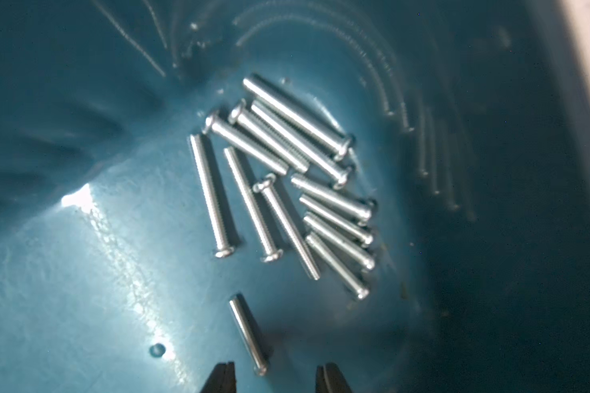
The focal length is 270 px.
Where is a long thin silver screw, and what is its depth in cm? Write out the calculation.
Location: (263, 187)
Endpoints: (262, 180), (315, 262)
Size in pixels = sqrt((315 - 262)**2 + (262 - 180)**2) = 98 px
Physical size ~ 3.8 cm
Distance from the camera = focal length * physical size / size in pixels = 270 * 3.8 / 98 = 10.5 cm
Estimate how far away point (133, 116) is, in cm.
8.6
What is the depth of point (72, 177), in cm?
9.4
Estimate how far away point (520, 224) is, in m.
0.065
